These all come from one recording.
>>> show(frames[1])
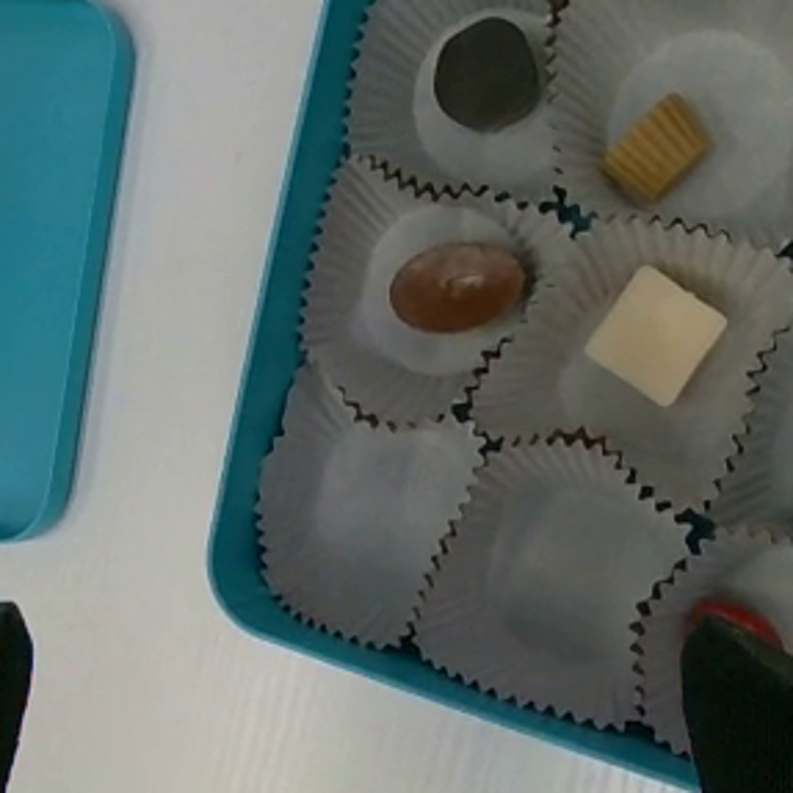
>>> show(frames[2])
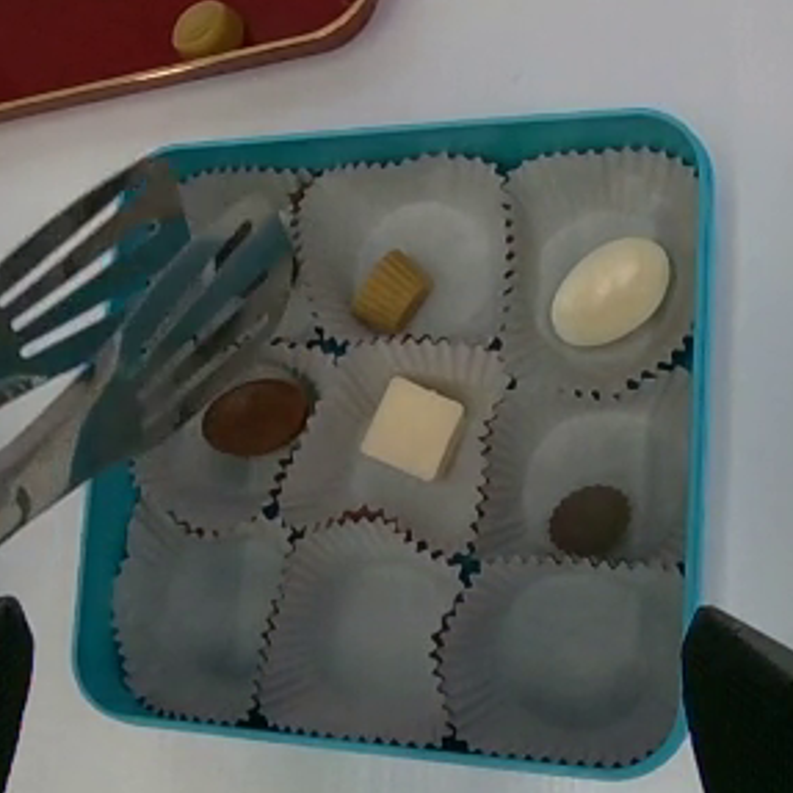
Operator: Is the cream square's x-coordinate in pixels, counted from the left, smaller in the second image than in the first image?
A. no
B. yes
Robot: B.
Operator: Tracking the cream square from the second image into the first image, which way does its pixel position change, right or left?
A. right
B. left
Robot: A.
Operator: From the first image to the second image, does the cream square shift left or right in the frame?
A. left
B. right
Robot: A.
